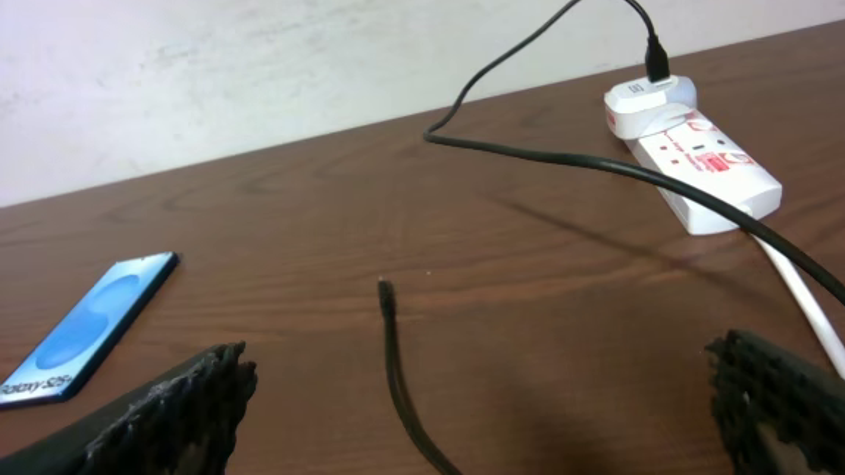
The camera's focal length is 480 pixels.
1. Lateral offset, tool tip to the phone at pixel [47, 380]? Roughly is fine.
Roughly 31 centimetres to the left.
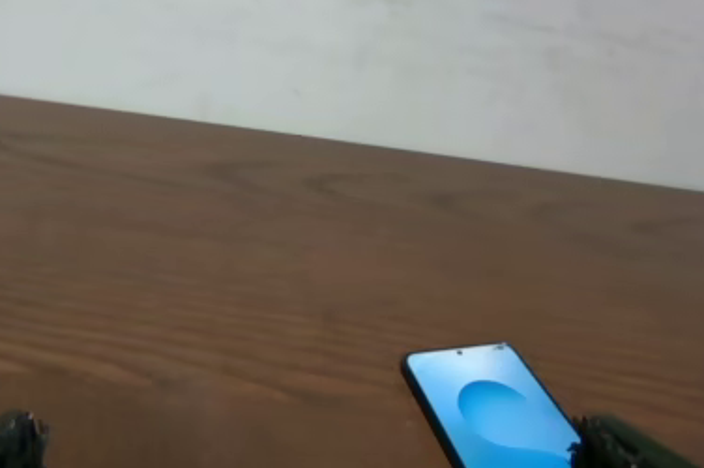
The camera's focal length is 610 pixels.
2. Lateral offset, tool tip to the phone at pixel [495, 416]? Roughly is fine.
Roughly 10 centimetres to the right.
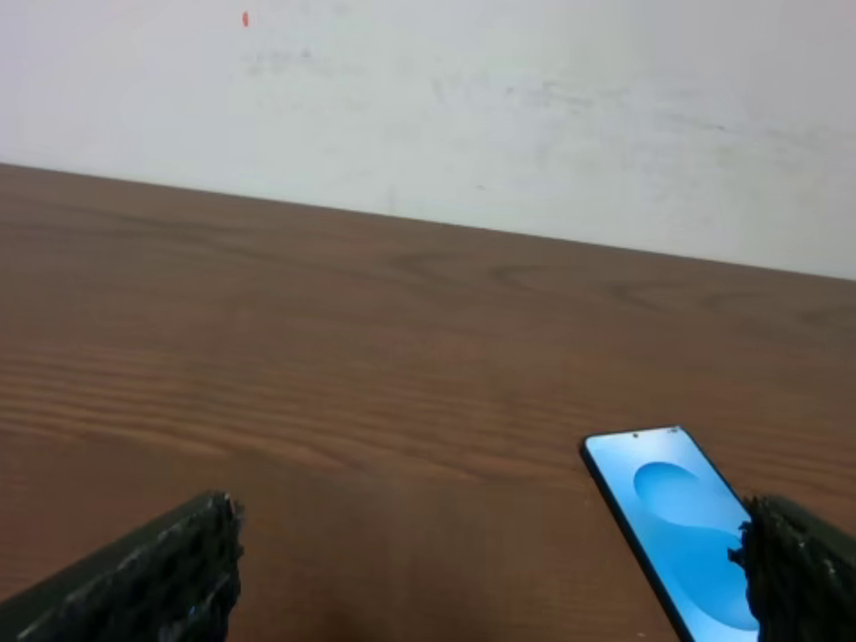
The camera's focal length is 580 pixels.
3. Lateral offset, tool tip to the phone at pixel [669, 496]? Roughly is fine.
Roughly 10 centimetres to the right.
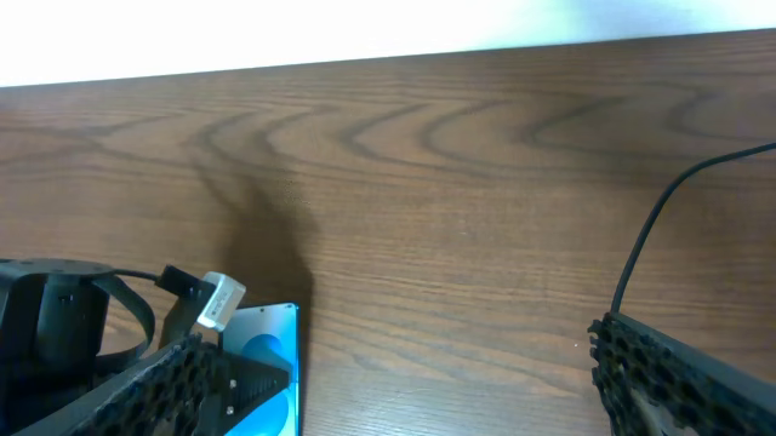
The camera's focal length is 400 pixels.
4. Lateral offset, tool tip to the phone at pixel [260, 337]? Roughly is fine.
Roughly 12 centimetres to the left.
